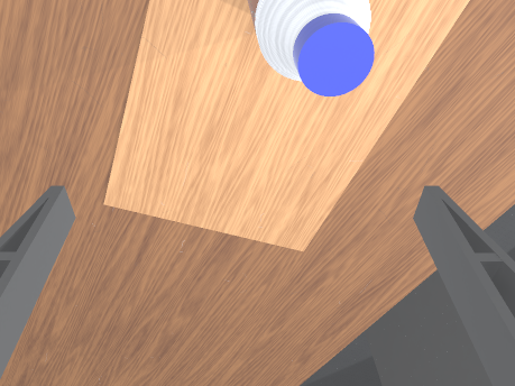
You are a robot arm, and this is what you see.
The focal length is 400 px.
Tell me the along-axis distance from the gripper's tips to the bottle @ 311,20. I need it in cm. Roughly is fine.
8 cm.
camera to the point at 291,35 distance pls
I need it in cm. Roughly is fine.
17 cm.
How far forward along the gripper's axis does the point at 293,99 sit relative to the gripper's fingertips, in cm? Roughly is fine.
21 cm.
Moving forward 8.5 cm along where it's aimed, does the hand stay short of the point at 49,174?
Yes.
